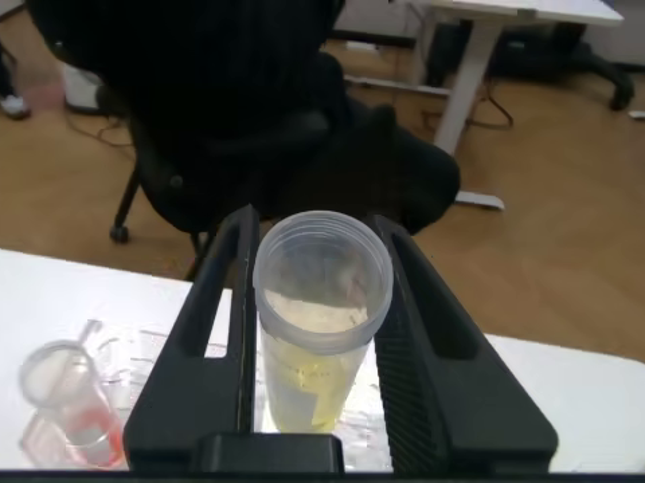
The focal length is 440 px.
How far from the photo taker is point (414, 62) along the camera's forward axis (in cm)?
252.0

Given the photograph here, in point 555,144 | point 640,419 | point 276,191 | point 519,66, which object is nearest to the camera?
point 640,419

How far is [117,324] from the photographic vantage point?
0.34m

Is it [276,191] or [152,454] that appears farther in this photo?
[276,191]

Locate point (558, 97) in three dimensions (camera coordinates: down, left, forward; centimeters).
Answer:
(-79.7, -129.3, 254.6)

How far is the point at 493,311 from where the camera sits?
135.0 cm

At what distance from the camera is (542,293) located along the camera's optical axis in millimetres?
1436

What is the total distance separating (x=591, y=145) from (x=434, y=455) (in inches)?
98.26

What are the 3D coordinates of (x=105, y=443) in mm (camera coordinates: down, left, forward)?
(110, 118, 223)

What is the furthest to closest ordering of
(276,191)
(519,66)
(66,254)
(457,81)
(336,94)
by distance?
1. (519,66)
2. (457,81)
3. (66,254)
4. (336,94)
5. (276,191)

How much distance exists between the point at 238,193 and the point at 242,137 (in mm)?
106

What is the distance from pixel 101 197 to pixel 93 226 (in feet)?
0.50

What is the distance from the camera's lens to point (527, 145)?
83.47 inches

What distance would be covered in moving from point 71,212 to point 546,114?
2.29 metres

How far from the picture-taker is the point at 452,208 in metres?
1.71

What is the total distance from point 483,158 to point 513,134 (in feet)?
1.06

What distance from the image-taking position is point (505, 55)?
103.05 inches

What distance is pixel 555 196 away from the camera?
1843 millimetres

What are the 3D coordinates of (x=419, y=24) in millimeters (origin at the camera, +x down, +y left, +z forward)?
(-1264, -560, 2614)

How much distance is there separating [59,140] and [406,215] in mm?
1525

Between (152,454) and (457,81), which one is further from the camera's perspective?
(457,81)

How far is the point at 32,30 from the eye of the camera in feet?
8.14

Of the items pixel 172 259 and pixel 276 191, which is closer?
pixel 276 191
